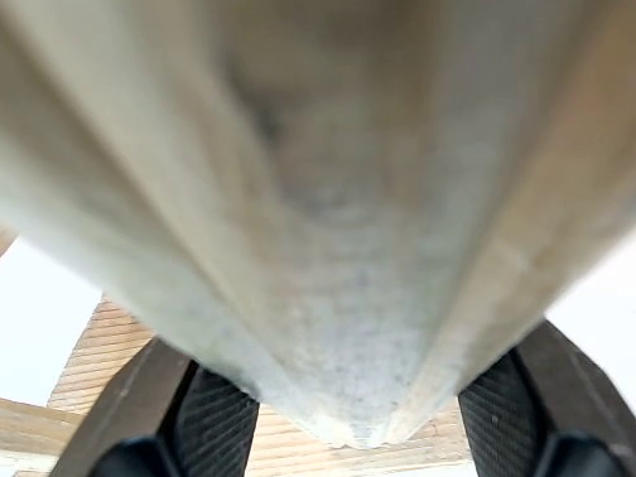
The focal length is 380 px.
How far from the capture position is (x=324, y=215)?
1.69 inches

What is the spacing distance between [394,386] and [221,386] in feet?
0.103

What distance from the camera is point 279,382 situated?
7.1cm

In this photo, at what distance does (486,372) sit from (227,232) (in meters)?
0.054

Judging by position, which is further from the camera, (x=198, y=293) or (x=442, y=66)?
(x=198, y=293)

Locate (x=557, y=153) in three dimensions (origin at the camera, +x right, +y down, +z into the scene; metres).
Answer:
(0.025, -0.009, 0.038)

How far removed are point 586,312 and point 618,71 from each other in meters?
0.236

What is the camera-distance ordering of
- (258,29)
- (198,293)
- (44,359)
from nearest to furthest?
(258,29)
(198,293)
(44,359)

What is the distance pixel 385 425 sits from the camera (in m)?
0.085

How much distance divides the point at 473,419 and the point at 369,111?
0.221 feet

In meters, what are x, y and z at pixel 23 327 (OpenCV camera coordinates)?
(-0.225, 0.068, 0.310)

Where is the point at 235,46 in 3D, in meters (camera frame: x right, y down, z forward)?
(-0.007, -0.016, 0.033)

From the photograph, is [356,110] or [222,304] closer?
[356,110]

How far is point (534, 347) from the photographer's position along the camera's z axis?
0.061m

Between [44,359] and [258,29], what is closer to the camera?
[258,29]

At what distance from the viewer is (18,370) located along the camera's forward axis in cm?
27.7

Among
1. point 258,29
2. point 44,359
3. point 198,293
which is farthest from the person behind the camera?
point 44,359

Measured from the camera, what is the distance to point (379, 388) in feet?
0.229

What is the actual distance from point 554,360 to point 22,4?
7.8 cm

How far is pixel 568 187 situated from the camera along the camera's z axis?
0.041 meters

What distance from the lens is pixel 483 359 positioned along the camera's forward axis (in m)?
0.066

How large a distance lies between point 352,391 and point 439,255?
3.7cm

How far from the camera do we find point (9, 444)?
0.440 feet
